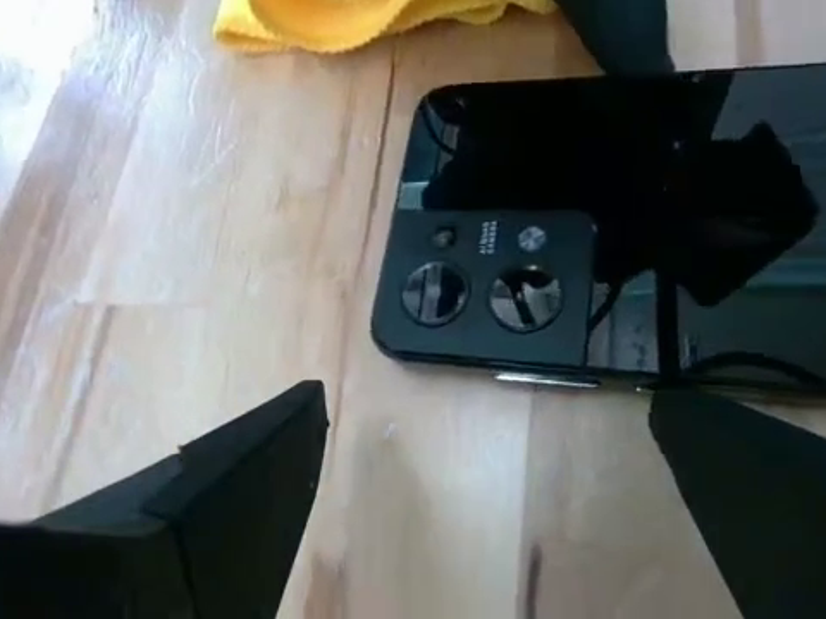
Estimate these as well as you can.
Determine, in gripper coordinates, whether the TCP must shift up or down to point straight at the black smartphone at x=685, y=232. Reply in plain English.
For pointing at the black smartphone at x=685, y=232, the required vertical shift in gripper coordinates is up.
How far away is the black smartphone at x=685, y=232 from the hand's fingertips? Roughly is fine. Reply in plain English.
Right now, the black smartphone at x=685, y=232 is 5 cm from the gripper tips.
